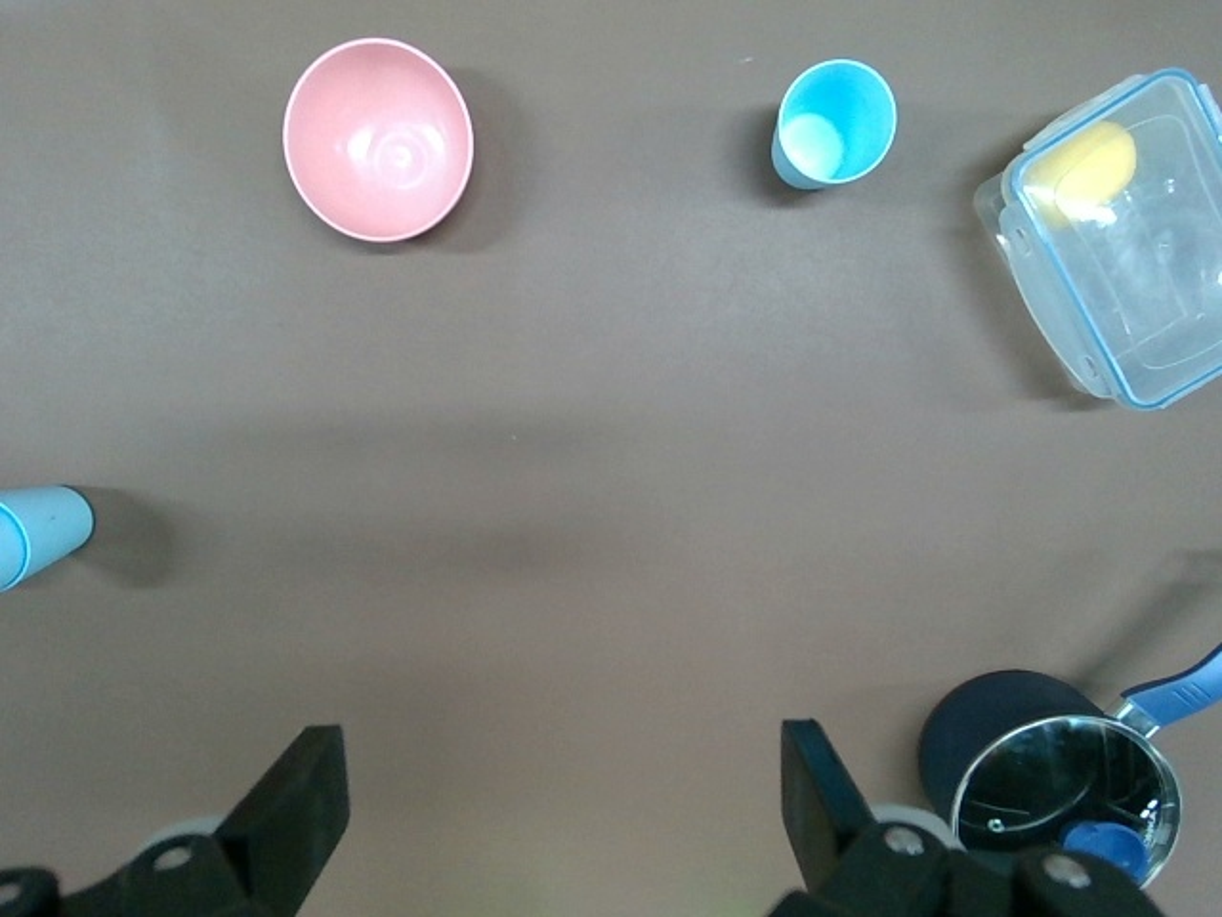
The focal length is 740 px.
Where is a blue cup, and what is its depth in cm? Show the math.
Position in the image: (833, 132)
Edge pixels: (823, 185), (849, 60)
Apparent span = √((849 - 823)² + (185 - 60)²) = 128 px
True span ≈ 9.5 cm
Distance from the camera = focal length · true span / apparent span = 740 · 9.5 / 128 = 54.9 cm
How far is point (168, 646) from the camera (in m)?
0.65
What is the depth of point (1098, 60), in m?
0.54
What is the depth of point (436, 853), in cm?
67.4
